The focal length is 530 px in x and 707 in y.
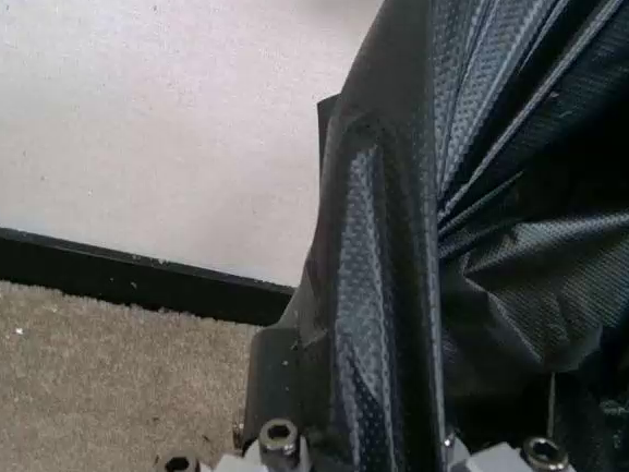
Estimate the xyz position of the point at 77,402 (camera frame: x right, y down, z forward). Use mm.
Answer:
(-235, 124, 511)

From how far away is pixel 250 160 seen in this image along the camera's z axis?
0.540m

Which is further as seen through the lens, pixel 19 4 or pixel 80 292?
pixel 80 292

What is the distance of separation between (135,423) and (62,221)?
0.174m

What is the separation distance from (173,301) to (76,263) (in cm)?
11.0

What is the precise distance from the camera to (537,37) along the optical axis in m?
0.132

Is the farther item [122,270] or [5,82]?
[122,270]

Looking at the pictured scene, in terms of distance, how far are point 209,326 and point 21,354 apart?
0.665 ft

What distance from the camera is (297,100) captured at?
511 mm

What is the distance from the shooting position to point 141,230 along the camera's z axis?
1.848 ft

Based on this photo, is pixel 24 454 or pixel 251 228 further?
pixel 251 228

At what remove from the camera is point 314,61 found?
492 millimetres

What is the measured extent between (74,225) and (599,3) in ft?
1.711

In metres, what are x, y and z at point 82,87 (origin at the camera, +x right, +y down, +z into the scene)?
(-0.206, -0.098, 0.467)

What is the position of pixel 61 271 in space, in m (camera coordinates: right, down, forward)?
(-0.273, 0.029, 0.561)

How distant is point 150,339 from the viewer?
1.916 ft

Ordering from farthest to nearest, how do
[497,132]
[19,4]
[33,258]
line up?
[33,258] → [19,4] → [497,132]

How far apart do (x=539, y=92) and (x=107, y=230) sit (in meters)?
0.503

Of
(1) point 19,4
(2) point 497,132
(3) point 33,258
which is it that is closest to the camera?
(2) point 497,132

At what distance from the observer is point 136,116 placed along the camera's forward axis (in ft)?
1.613

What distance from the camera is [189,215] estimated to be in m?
0.564

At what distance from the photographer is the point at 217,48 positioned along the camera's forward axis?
47.0 centimetres

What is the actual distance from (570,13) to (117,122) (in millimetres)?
436
